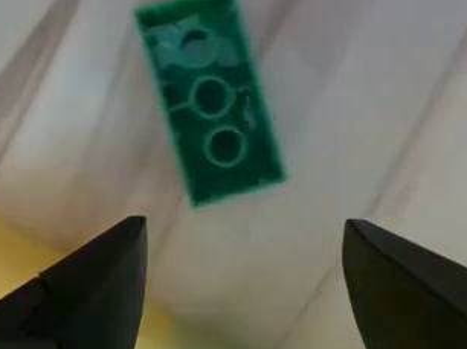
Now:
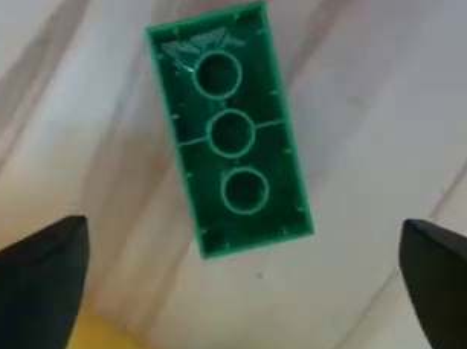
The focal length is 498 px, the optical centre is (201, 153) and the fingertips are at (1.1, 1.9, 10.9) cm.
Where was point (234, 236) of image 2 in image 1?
[218, 187]
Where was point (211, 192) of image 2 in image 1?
[197, 148]
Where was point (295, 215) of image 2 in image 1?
[270, 166]
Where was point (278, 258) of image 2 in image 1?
[258, 203]
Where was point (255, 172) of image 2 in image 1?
[234, 130]
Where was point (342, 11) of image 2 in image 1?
out of view
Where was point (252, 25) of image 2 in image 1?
[224, 5]
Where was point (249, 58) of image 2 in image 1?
[223, 33]
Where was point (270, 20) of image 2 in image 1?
[240, 0]
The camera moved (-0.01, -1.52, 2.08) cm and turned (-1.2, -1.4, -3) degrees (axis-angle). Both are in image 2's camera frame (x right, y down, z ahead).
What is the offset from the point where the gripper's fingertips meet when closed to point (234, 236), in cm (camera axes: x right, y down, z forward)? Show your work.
In image 1: (218, 187)
Lens distortion: small
With the camera's turn undone = (218, 187) rotated by (1.2, 1.4, 3) degrees = (229, 178)
Disparity in y = 178 - 236 = -58 px
Pixels from centre = 178 - 153 = 25 px
Depth = (focal length · move down - pixels from centre · move ahead) / disparity = (498 · (-1.52) - 25 · 2.08) / (-58) = (-756.96 - 52) / (-58) = -808.96 / (-58) = 13.9 cm
Right of the camera = (x - centre x) · depth / focal length = (234 - 201) · 13.9 / 498 = 0.9 cm
Down from the camera = (y - centre y) · depth / focal length = (236 - 153) · 13.9 / 498 = 2.3 cm
Offset = (right, down, depth) - fingertips = (0.9, 2.3, 13.9) - (1.1, 1.9, 10.9) = (-0.2, 0.4, 3.0) cm
Between the fingers? no
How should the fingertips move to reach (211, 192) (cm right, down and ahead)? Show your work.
In image 1: (197, 148)
Lens distortion: small
With the camera's turn undone = (197, 148) rotated by (1.2, 1.4, 3) degrees = (210, 138)
Disparity in y = 138 - 192 = -54 px
Pixels from centre = 138 - 153 = -15 px
Depth = (focal length · move down - pixels from centre · move ahead) / disparity = (498 · (-1.52) - (-15) · 2.08) / (-54) = (-756.96 - (-31.2)) / (-54) = -725.76 / (-54) = 13.4 cm
Right of the camera = (x - centre x) · depth / focal length = (211 - 201) · 13.4 / 498 = 0.3 cm
Down from the camera = (y - centre y) · depth / focal length = (192 - 153) · 13.4 / 498 = 1.0 cm
Offset = (right, down, depth) - fingertips = (0.3, 1.0, 13.4) - (1.1, 1.9, 10.9) = (-0.8, -0.9, 2.5) cm
Between the fingers? no
